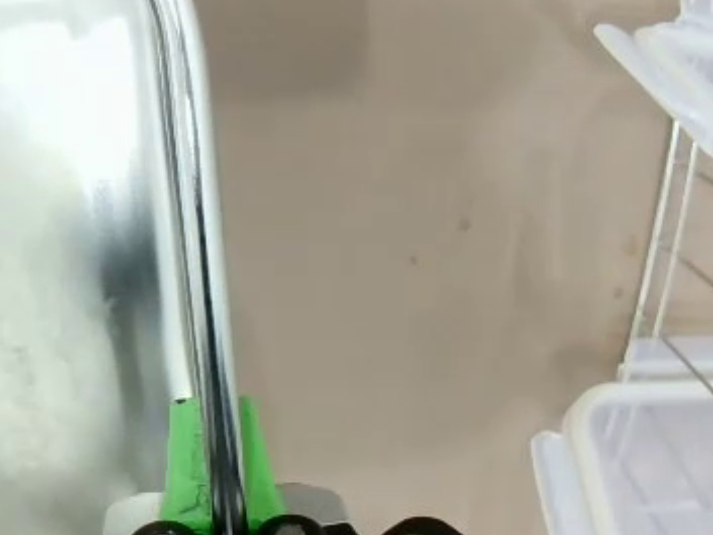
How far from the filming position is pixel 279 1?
0.267 m

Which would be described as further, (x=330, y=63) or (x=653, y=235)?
(x=653, y=235)

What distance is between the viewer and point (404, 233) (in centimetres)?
30.8

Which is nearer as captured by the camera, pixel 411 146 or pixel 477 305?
pixel 411 146

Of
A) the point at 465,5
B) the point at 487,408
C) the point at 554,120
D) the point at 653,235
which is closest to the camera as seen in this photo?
the point at 465,5

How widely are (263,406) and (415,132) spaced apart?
0.144 m

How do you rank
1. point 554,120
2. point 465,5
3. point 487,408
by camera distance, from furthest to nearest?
point 487,408 → point 554,120 → point 465,5

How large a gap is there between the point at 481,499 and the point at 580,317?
112 millimetres

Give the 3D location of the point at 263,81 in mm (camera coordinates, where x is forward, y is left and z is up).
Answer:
(279, 35, 72)

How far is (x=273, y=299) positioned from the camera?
316 mm

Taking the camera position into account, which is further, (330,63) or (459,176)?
(459,176)

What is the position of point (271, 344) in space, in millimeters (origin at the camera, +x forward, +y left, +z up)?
(324, 37, -34)

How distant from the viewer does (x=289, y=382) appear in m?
0.333

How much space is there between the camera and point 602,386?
0.312 meters

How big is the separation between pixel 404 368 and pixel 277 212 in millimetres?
94

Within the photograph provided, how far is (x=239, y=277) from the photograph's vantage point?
1.019 feet

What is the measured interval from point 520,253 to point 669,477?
116 millimetres

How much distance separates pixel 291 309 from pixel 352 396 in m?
0.053

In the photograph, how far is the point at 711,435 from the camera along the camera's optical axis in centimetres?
30.5

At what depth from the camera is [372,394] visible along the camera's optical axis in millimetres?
339

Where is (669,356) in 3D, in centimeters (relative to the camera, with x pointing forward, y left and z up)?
(33.0, -15.1, -4.1)

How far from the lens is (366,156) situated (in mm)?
294

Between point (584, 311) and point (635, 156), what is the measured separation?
7.5 centimetres
